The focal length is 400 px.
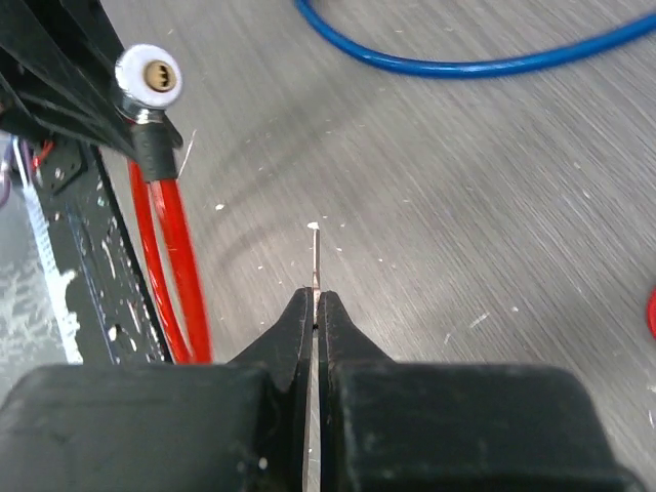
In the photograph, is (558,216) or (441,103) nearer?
(558,216)

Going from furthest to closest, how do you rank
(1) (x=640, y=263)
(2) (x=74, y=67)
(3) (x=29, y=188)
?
(3) (x=29, y=188), (1) (x=640, y=263), (2) (x=74, y=67)

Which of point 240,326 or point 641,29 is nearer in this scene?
point 641,29

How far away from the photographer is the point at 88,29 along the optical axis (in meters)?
0.197

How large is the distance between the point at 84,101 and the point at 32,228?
401 mm

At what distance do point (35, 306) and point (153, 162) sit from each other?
0.428 metres

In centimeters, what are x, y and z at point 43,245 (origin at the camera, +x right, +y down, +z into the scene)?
(-34.9, -0.6, 49.8)

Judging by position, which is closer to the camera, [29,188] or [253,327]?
[253,327]

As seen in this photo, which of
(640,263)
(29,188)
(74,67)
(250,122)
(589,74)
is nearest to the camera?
(74,67)

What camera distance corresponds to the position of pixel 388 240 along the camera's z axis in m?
0.321

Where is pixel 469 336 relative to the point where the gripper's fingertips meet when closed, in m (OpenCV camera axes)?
(0.107, 0.044, 0.137)

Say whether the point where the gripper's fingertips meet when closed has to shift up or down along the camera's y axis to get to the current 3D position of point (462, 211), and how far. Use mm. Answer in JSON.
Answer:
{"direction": "up", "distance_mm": 47}

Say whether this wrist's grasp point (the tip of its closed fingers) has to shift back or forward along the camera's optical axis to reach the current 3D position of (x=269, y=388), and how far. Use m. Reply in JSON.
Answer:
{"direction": "back", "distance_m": 0.107}

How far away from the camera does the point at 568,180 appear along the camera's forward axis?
276 mm

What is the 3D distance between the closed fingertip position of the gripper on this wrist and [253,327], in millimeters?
225

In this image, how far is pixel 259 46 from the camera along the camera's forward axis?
1.339 ft

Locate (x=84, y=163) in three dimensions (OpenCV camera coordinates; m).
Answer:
(-0.290, -0.106, 0.487)

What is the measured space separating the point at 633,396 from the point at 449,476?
0.949ft

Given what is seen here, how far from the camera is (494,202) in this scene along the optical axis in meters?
0.293

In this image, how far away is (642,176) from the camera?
10.18 inches

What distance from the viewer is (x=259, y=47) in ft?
1.338

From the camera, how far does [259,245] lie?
370 millimetres

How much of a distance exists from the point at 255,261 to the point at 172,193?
190 mm

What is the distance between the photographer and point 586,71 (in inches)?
11.07

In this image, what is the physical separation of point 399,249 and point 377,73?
0.157 meters

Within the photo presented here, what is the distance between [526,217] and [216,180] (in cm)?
28.1

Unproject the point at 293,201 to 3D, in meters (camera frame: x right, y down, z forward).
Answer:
(-0.026, -0.044, 0.363)
